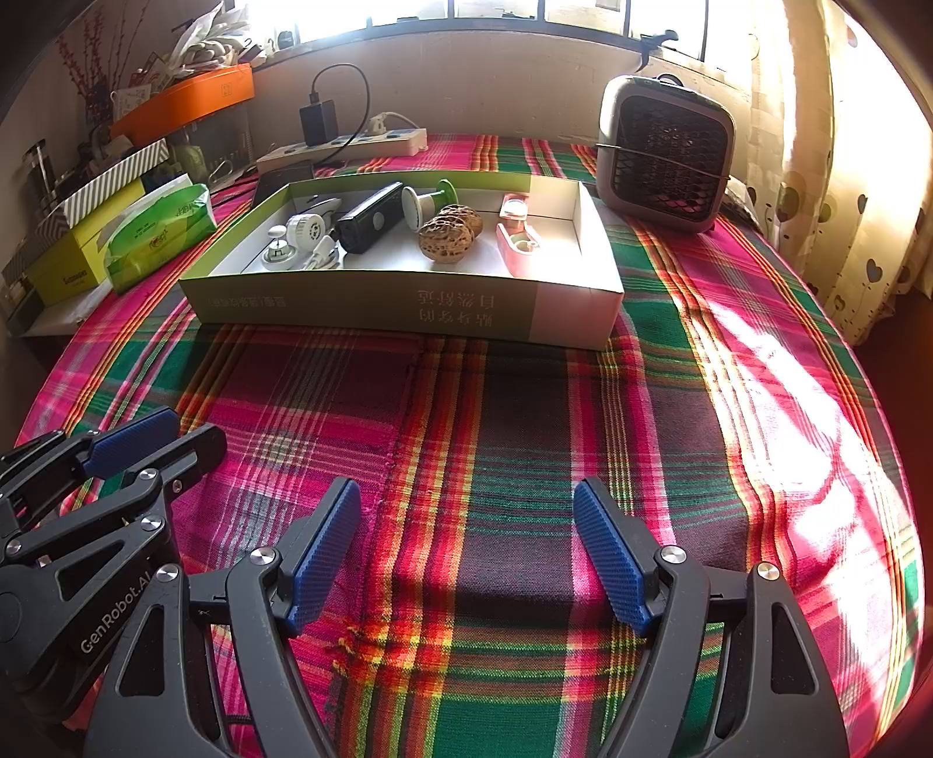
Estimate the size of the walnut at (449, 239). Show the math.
True span ≈ 3.1 cm
Edge pixels: (418, 239), (473, 239)
Span in the image = 473 − 418 = 55 px
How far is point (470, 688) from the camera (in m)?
0.08
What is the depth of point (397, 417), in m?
0.14
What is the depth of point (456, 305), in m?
0.15
